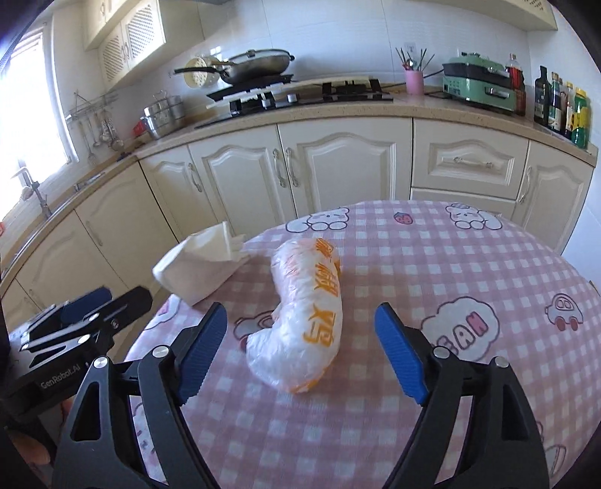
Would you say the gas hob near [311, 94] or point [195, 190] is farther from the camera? point [195, 190]
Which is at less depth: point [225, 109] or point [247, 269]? point [247, 269]
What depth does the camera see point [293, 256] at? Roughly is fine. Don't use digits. one hundred seventy-four millimetres
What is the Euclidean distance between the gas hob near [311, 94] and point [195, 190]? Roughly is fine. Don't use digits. six hundred sixty-nine millimetres
